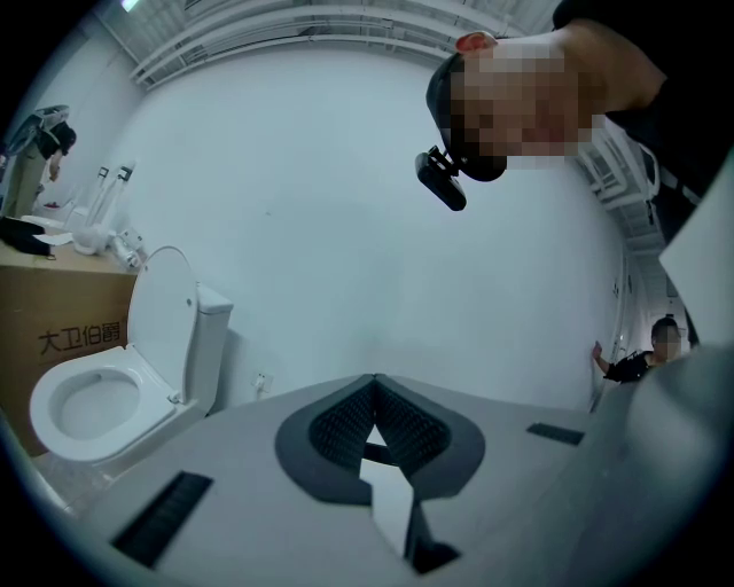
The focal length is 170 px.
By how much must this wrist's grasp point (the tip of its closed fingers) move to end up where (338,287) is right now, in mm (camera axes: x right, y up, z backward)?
(-109, 69, -475)

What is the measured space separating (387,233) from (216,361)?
74.0 cm

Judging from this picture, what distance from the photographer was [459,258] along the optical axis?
0.61m

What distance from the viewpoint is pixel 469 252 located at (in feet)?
2.02

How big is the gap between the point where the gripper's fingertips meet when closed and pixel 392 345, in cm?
50.6

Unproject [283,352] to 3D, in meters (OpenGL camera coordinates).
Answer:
(-0.306, -0.220, -0.570)

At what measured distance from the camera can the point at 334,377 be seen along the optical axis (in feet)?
1.90

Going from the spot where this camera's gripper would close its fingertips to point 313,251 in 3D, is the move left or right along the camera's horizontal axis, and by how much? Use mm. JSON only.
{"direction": "left", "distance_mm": 200}

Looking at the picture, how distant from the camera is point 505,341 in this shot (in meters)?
0.62

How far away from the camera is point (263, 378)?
0.56 metres

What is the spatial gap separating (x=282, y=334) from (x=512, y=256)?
3.258 feet

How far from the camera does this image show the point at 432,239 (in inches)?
23.93

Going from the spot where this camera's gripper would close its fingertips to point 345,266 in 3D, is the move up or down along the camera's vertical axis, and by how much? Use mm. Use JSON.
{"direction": "up", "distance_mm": 141}

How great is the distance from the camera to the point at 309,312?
0.58 meters

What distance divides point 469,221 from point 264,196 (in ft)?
2.73

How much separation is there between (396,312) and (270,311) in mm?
450

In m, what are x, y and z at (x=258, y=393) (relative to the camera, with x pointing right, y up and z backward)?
(-0.434, -0.404, -0.557)

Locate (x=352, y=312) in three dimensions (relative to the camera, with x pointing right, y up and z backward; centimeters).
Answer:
(-5.4, -7.1, -58.6)

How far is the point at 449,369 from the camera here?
598 millimetres

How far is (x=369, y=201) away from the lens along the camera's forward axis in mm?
598

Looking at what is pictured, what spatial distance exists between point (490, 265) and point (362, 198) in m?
0.57

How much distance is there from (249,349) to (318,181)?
69.3 centimetres
